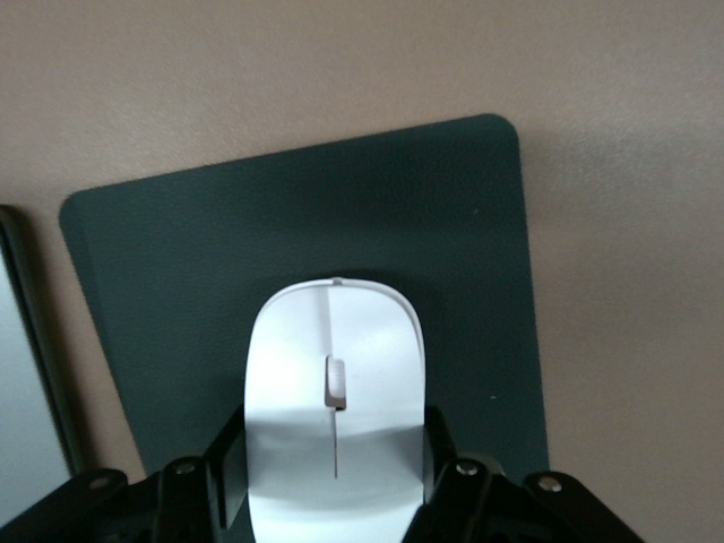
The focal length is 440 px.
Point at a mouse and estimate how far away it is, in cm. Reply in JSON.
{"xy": [335, 384], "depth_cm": 13.3}
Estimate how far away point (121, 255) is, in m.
0.16
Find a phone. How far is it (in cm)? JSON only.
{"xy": [39, 446], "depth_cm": 15.9}
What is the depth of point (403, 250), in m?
0.16
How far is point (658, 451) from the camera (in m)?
0.19
